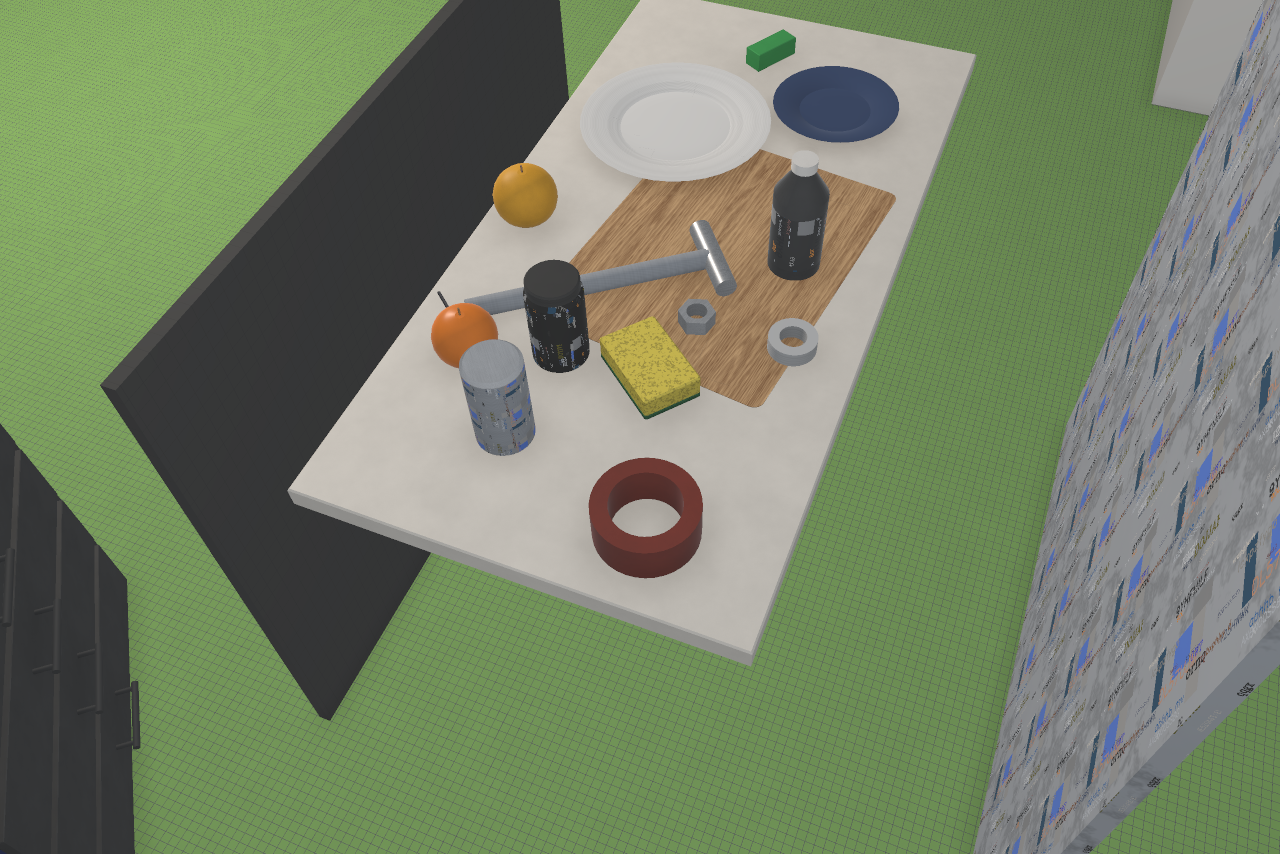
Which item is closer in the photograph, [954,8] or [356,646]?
[356,646]

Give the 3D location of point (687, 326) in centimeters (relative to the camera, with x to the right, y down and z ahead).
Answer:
(5.5, -11.7, 126.6)

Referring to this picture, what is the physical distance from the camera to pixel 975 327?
2278 millimetres

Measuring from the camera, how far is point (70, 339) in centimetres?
233.3

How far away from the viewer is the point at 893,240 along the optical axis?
4.475 ft

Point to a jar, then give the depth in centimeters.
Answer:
[556,316], 116.6 centimeters

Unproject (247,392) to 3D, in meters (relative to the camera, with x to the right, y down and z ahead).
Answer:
(-0.477, -0.042, 1.322)

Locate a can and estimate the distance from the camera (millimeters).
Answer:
(498, 396), 1094 millimeters

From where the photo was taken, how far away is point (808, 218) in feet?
4.09

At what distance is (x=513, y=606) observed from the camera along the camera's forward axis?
6.270ft

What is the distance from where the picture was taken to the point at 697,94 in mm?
1550

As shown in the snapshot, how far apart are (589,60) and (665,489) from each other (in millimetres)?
2070

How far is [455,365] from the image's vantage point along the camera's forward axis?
122.7 cm

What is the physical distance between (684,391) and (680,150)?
437mm

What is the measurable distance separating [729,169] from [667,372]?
0.37 m

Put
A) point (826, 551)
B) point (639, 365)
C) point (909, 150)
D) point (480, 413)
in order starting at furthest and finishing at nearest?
point (826, 551) > point (909, 150) > point (639, 365) > point (480, 413)

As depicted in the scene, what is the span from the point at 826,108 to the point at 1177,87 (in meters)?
1.59

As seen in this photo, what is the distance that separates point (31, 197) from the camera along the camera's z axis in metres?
2.62

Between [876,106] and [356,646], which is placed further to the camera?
[356,646]
